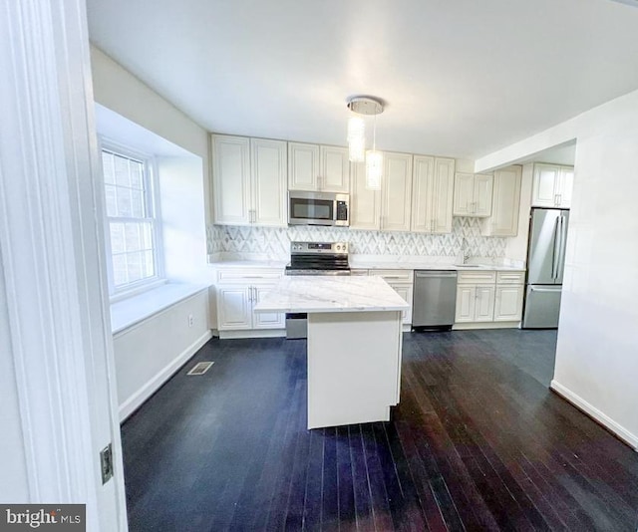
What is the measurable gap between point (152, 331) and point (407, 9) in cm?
269

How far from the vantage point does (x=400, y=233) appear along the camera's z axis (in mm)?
4227

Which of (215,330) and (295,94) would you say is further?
(215,330)

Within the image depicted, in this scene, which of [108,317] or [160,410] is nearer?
[108,317]

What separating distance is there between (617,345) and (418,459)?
1.66 m

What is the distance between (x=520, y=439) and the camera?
190 centimetres

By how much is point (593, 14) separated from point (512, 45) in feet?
1.08

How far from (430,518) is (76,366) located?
5.42 ft

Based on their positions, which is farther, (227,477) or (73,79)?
(227,477)

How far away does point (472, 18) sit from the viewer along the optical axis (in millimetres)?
1414

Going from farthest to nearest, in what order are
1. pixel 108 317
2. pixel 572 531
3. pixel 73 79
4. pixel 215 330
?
pixel 215 330
pixel 572 531
pixel 108 317
pixel 73 79

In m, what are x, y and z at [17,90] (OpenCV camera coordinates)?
(-0.43, -0.25, 0.41)

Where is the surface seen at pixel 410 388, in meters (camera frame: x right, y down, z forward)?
(0.79, 1.06, 2.49)

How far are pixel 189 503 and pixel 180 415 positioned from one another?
757mm

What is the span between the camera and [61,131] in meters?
0.44

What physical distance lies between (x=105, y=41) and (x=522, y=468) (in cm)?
348

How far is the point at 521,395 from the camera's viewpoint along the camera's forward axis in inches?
95.7

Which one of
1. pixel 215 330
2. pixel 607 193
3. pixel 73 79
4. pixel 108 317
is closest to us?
pixel 73 79

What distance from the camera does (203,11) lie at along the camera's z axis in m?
1.44

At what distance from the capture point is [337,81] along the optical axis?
204cm

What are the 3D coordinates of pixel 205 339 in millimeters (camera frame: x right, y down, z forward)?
(-1329, 861, 3373)

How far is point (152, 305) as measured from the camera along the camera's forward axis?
2508 millimetres

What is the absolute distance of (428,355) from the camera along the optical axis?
316cm
